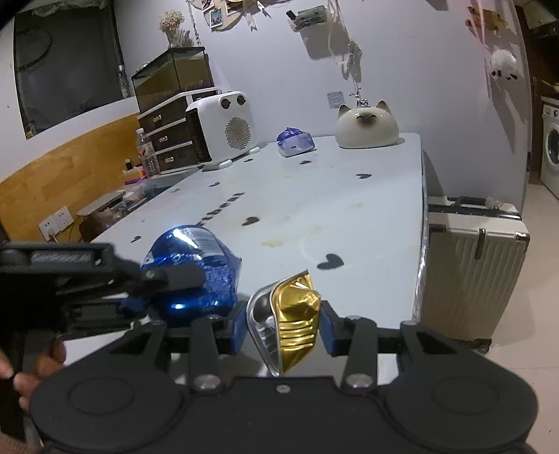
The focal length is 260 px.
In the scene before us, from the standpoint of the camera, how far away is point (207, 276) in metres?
0.17

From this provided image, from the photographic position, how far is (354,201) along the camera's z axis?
0.37m

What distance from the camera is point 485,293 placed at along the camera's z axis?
629mm

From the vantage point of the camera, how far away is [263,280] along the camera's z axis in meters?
0.27

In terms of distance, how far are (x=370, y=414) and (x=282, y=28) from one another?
99.9 centimetres

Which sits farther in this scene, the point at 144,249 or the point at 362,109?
the point at 362,109

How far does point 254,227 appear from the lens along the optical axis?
0.37 meters

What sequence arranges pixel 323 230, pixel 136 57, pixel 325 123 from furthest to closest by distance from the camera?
pixel 136 57 → pixel 325 123 → pixel 323 230

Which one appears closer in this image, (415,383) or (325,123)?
(415,383)

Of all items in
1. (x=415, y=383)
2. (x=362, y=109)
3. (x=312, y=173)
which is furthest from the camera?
(x=362, y=109)

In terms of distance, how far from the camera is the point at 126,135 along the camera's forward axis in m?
1.08

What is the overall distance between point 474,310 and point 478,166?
47.6 centimetres

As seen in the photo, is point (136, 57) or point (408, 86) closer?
point (408, 86)

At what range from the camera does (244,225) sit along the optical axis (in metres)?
0.39

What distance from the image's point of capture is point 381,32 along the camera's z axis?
0.56m

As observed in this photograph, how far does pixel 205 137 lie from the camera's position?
700 mm

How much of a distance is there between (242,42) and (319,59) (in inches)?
12.51

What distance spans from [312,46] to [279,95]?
0.23 metres

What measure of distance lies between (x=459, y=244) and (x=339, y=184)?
0.43 metres

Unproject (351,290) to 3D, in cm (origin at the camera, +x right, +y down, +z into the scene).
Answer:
(5.9, 4.2, 22.4)

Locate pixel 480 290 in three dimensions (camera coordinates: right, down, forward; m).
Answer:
(0.606, 0.150, 0.636)

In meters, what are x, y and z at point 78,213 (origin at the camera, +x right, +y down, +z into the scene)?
(-0.895, -0.126, 0.857)

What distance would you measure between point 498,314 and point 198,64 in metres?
1.44
